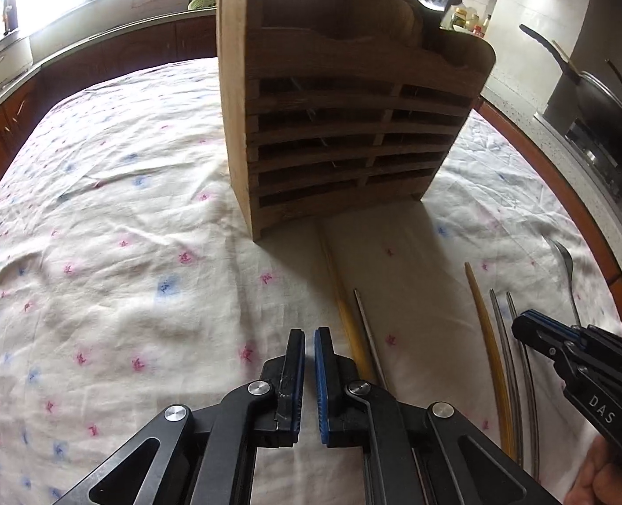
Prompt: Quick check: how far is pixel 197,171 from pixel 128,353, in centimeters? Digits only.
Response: 13.7

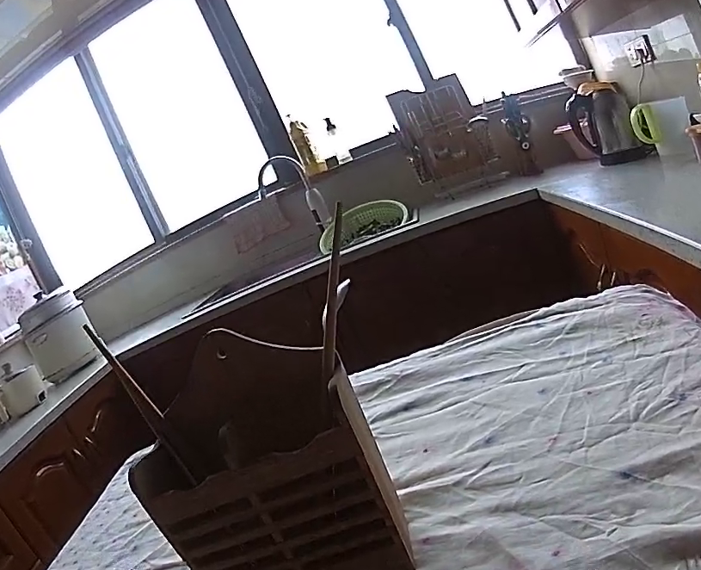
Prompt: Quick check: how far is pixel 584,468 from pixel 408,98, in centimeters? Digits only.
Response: 168.6

